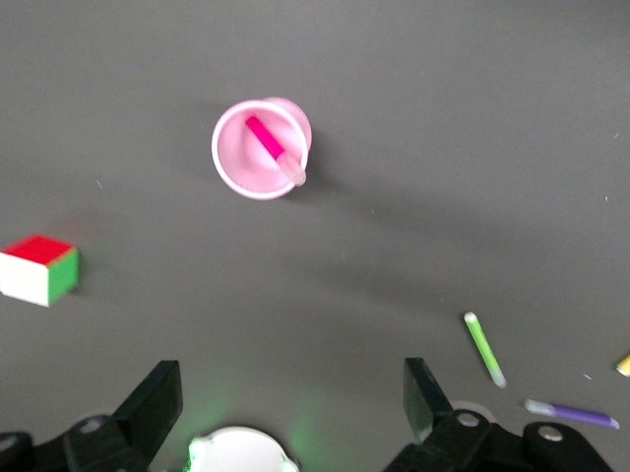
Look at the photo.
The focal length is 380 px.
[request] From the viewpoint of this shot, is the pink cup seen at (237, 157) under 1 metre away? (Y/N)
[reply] Y
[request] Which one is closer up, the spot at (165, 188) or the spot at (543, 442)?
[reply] the spot at (543, 442)
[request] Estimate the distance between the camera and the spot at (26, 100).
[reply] ~0.444 metres
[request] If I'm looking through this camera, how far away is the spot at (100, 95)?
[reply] ~0.436 metres
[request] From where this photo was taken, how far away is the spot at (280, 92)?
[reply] ~0.422 metres
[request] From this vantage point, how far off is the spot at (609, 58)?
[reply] ~0.387 metres
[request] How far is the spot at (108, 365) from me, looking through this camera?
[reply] ~0.604 metres
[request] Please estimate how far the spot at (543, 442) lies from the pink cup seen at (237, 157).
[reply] ~0.374 metres
